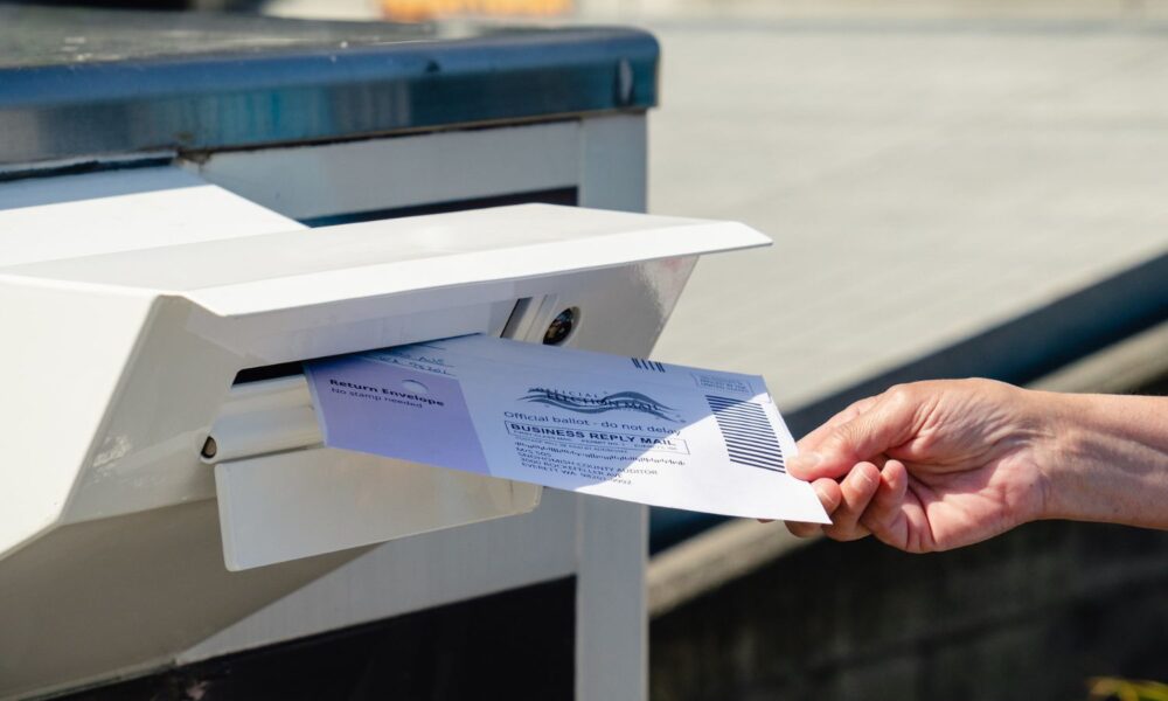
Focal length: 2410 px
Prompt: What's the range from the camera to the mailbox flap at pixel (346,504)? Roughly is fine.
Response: 40 inches

